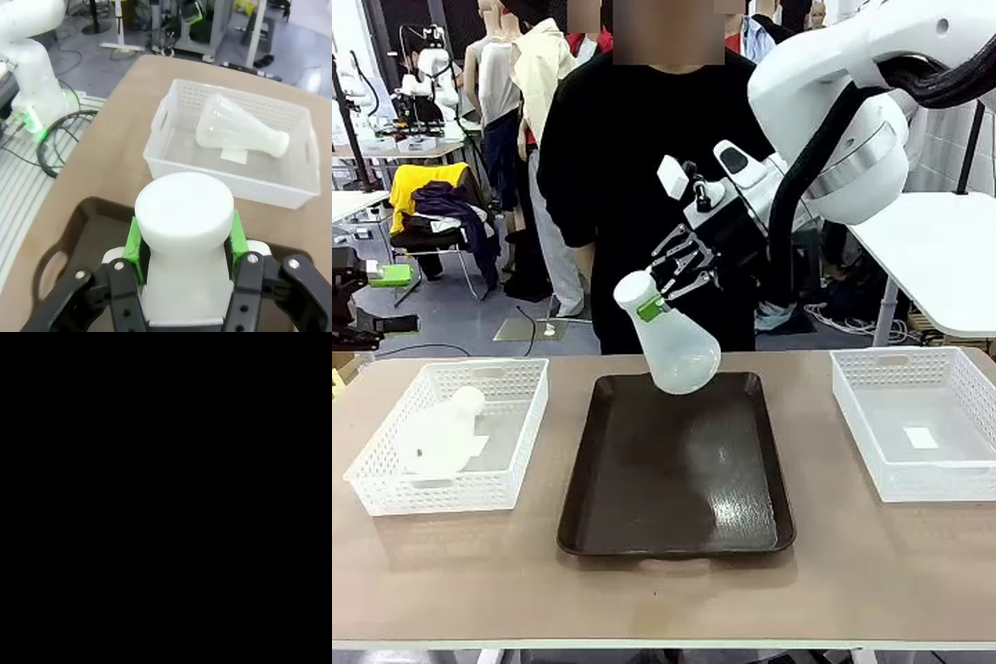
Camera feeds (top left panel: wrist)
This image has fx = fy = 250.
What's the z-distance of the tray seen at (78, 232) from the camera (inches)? About 14.8 in from the camera.
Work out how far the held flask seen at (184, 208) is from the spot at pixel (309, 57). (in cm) The distance is about 303.5 cm.
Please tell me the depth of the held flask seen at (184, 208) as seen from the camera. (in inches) Depth: 4.8 in.
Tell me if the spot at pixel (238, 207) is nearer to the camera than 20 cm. Nope.
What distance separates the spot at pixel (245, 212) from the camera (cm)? The camera is 39.9 cm from the spot at pixel (245, 212).
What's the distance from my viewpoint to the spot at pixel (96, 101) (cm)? Roughly 76.9 cm.
